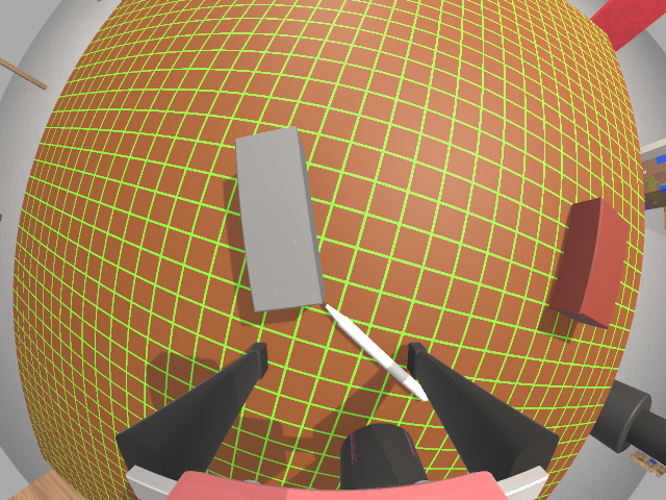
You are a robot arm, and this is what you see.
**Are the camera and the pen located at (376, 352) separated by more than 0.1 meters?**
Yes

**Of point (392, 413) and the block located at (278, 221), which lies nearer to the camera? Answer in a sentence.**
Comparing point (392, 413) and the block located at (278, 221), the smaller distance from the camera belongs to the block located at (278, 221).

**0.3 meters: is point (291, 409) farther than that from the camera?**
No

**How far from the camera would you say point (367, 123) is? Measure in m. Roughly is fine. Answer in a sentence.**
The depth of point (367, 123) is 0.17 meters.

